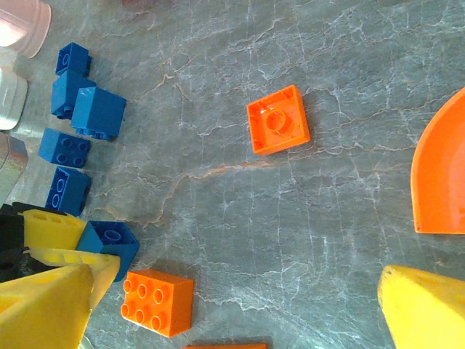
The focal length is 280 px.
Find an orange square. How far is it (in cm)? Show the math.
Pixel: (277, 129)
Edges: (249, 127), (305, 113)
Apparent size = √((305 − 249)² + (127 − 113)²) = 58 px
Actual size ≈ 3.3 cm
Distance = focal length × actual size ÷ apparent size = 280 × 3.3 ÷ 58 = 15.9 cm
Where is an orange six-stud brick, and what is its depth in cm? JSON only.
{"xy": [158, 302], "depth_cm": 17.7}
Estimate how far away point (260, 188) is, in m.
0.174
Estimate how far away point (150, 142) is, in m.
0.243
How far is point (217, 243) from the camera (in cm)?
18.6
